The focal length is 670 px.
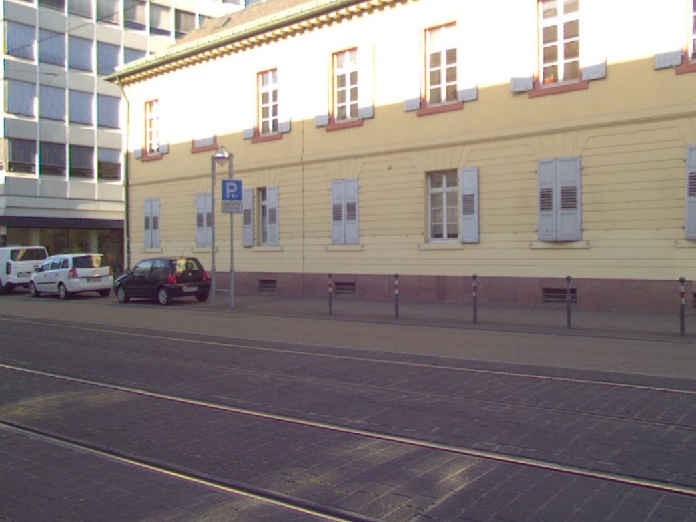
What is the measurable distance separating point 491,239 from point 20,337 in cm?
1140

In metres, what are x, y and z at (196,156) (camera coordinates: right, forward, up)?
(-5.86, 25.78, 3.95)

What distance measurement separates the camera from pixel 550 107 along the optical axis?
16596 millimetres

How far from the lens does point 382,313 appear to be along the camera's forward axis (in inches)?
656

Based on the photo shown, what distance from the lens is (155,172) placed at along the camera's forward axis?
27.5 m

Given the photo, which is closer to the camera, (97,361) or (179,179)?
(97,361)

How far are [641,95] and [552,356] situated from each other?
27.6 ft

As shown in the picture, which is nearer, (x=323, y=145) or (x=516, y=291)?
(x=516, y=291)

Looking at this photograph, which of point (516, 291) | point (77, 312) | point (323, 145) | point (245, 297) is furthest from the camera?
point (245, 297)

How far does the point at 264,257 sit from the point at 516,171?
9.80m

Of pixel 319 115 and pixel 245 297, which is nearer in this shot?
pixel 319 115

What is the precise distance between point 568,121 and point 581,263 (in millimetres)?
3387

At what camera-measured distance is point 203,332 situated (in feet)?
44.2

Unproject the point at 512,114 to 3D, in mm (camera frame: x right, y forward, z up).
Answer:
(4278, 17226, 3709)

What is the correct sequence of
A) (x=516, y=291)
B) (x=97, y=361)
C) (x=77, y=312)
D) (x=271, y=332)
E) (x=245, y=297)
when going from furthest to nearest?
1. (x=245, y=297)
2. (x=77, y=312)
3. (x=516, y=291)
4. (x=271, y=332)
5. (x=97, y=361)

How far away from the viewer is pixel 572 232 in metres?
16.2

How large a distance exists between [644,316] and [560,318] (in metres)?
1.74

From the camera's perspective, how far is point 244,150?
78.7 ft

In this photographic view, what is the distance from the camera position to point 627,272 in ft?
50.8

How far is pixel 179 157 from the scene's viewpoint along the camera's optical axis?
26.4m

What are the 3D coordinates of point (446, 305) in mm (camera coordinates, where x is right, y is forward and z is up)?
(2692, 18220, -1170)

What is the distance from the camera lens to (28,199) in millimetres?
38292

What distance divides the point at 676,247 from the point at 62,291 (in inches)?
787
